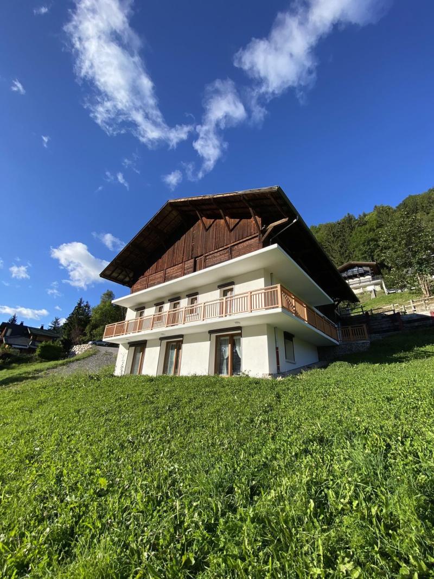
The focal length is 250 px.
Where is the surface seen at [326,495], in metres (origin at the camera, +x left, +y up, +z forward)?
(-1.22, -2.30, 2.75)

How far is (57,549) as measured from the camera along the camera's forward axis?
2.66m

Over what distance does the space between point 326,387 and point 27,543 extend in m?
6.79

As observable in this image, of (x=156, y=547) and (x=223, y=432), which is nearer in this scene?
(x=156, y=547)

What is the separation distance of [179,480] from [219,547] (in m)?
1.26

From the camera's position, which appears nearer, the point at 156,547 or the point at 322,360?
the point at 156,547

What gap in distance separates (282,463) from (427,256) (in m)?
31.0

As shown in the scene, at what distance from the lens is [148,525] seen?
2.73 m

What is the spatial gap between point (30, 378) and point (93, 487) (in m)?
22.3

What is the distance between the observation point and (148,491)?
330 centimetres

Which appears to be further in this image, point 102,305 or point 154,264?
point 102,305

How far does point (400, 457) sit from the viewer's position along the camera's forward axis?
297cm

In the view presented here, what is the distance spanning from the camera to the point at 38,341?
55.7 m

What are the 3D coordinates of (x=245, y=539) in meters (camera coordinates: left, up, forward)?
(-0.27, -2.36, 2.32)

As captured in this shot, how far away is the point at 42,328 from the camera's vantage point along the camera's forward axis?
6178 centimetres

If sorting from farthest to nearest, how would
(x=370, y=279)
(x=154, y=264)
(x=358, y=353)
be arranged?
(x=370, y=279), (x=154, y=264), (x=358, y=353)

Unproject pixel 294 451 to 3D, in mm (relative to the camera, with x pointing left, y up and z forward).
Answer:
(-1149, -2410, 3652)

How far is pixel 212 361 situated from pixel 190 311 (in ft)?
11.8

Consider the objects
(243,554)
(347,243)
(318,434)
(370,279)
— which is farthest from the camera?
(347,243)

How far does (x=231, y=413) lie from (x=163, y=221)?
15.9 m

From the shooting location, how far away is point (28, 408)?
8.69m

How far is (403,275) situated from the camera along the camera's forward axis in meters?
27.0

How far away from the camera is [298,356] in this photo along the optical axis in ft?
46.2
